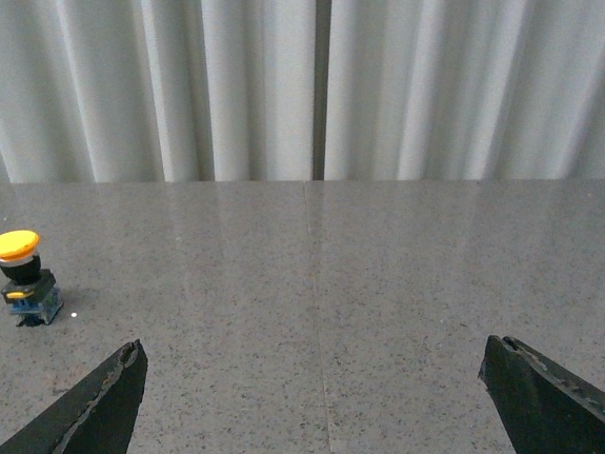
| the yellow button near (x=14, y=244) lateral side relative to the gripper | left |
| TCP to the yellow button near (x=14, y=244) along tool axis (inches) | 8.5 |
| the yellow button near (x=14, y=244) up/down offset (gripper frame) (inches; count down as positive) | 3.4 |
